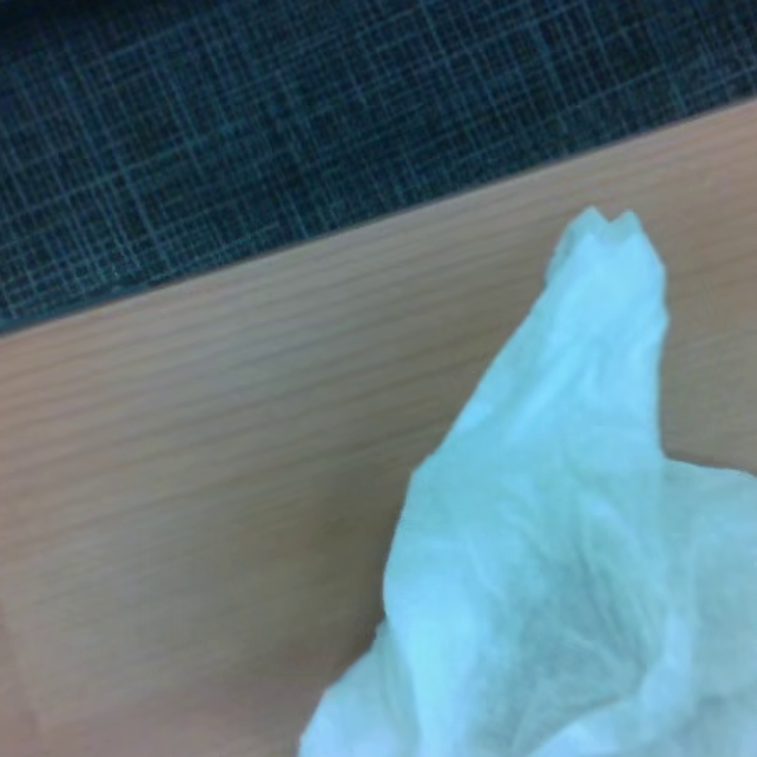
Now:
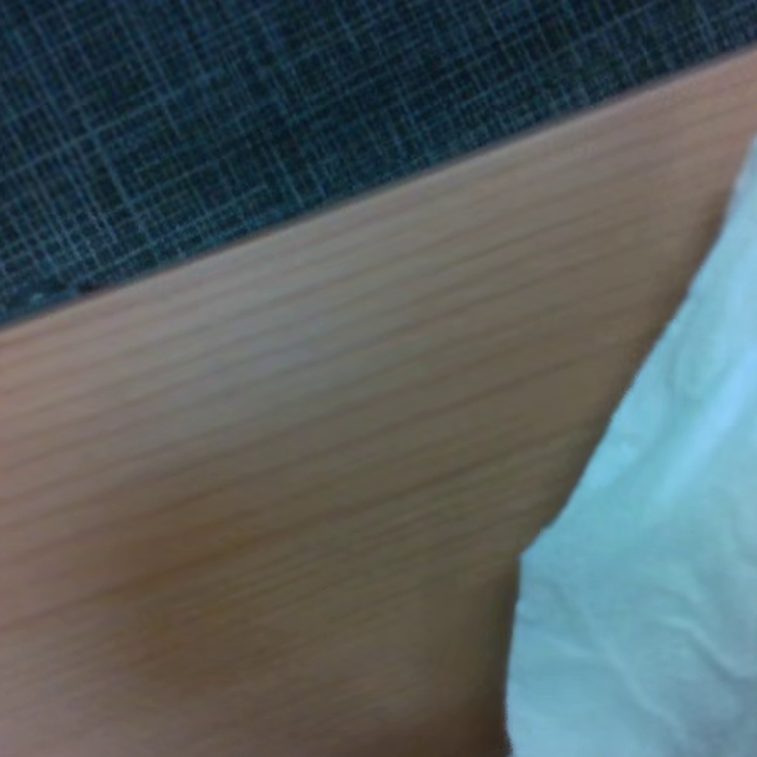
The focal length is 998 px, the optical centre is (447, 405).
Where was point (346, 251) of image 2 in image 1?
[343, 271]
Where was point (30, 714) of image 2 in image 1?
[99, 589]
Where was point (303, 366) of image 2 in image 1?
[308, 350]
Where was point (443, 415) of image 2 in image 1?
[406, 390]
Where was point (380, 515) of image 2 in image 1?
[357, 459]
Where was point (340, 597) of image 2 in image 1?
[325, 517]
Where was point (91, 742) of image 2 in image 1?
[141, 612]
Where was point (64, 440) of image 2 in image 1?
[137, 393]
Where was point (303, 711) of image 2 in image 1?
[295, 598]
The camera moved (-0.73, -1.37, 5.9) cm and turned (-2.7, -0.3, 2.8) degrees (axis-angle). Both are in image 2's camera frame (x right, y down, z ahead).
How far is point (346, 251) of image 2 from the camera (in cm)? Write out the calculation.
Same point in image 1: (343, 271)
Lens distortion: small
Corrected for the turn = (343, 271) rotated by (2.7, 0.3, -2.8) degrees = (340, 228)
Shift in y = 228 - 251 = -23 px
Pixels from centre = 228 - 405 = -177 px
Depth = (focal length × move down - pixels from centre × move ahead) / shift = (998 × (-1.37) - (-177) × 5.9) / (-23) = (-1367.26 - (-1044.3)) / (-23) = -322.96 / (-23) = 14.0 cm
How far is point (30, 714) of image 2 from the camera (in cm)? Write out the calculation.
Same point in image 1: (99, 589)
Lens distortion: small
Corrected for the turn = (99, 589) rotated by (2.7, 0.3, -2.8) degrees = (116, 557)
Shift in y = 557 - 714 = -157 px
Pixels from centre = 557 - 405 = 152 px
Depth = (focal length × move down - pixels from centre × move ahead) / shift = (998 × (-1.37) - 152 × 5.9) / (-157) = (-1367.26 - 896.8) / (-157) = -2264.06 / (-157) = 14.4 cm
